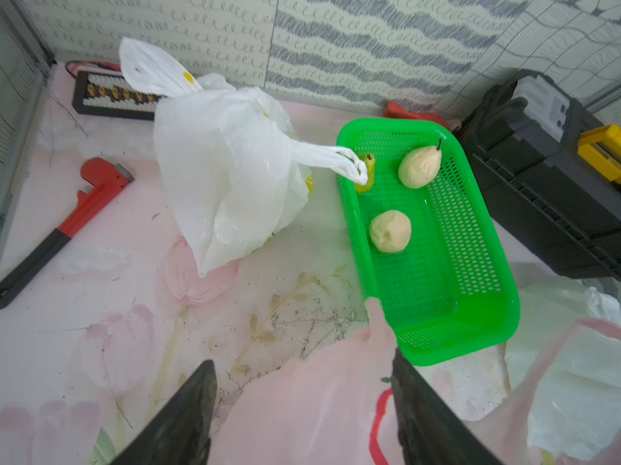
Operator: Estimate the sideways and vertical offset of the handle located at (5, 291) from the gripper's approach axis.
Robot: Left by 0.372 meters / down by 0.127 meters
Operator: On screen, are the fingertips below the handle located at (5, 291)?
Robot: Yes
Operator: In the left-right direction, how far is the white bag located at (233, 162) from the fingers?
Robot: Left by 0.075 meters
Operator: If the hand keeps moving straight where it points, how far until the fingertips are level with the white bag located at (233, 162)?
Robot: Approximately 0.214 meters
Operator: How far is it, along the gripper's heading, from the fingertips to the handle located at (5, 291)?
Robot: Approximately 0.193 meters
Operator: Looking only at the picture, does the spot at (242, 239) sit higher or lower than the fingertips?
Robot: Higher
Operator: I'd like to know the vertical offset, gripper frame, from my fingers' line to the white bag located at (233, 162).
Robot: Up by 0.020 meters
